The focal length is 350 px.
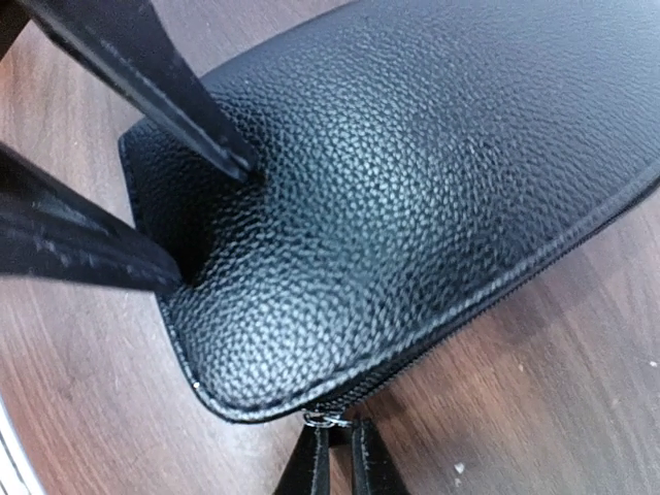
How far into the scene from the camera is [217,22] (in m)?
0.127

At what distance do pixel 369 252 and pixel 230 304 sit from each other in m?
0.032

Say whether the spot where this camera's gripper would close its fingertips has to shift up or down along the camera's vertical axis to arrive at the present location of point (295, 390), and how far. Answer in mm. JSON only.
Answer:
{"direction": "up", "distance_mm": 25}

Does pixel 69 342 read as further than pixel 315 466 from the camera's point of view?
Yes

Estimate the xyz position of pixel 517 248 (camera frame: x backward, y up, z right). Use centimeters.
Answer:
(-6.6, -0.1, 3.8)

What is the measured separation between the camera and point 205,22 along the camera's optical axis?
0.128 meters

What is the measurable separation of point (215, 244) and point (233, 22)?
11.0 cm

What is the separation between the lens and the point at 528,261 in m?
0.065

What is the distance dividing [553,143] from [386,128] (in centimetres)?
4.1

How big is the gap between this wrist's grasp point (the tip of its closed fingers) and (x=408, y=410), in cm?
2.4

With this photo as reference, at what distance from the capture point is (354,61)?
8.1 centimetres

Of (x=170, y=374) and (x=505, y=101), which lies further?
(x=170, y=374)

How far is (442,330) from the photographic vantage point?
0.066m

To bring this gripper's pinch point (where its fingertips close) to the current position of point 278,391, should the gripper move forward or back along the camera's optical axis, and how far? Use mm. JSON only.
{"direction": "back", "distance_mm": 25}

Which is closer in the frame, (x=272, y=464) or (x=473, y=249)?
(x=473, y=249)

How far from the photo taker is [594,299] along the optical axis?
10.2 centimetres

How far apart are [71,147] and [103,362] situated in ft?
0.311

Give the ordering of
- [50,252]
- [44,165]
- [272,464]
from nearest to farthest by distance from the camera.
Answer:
[50,252] → [272,464] → [44,165]

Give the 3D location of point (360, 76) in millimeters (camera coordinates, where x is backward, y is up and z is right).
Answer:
(-80, 42, 6)

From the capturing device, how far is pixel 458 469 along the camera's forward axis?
9.6 centimetres

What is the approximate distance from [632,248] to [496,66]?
0.308 ft

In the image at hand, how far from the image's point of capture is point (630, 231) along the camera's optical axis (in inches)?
4.11

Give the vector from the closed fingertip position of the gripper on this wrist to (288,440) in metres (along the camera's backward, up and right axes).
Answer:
(-0.009, -0.009, -0.017)

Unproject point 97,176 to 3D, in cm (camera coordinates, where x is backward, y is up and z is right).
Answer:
(-11.9, 2.8, -9.8)

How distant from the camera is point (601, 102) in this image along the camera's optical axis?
6.8 cm

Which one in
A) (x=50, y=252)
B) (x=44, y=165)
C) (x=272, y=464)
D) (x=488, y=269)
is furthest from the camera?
(x=44, y=165)

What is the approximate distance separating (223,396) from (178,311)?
0.86 inches
